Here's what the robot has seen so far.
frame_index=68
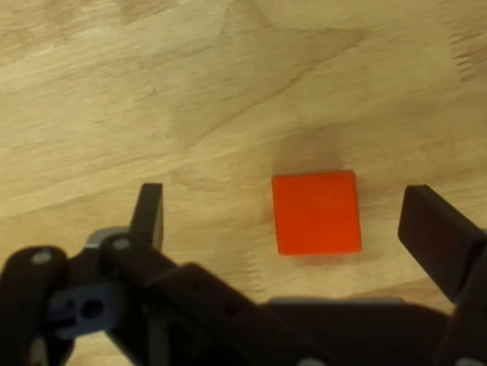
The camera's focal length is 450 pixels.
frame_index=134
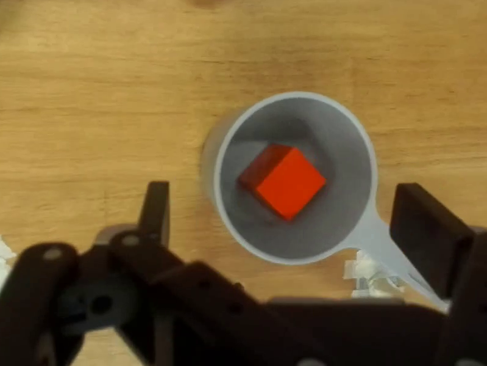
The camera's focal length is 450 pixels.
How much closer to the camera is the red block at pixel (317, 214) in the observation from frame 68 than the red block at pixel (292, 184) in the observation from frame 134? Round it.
7 cm
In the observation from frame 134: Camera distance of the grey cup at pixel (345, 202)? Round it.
Roughly 25 cm
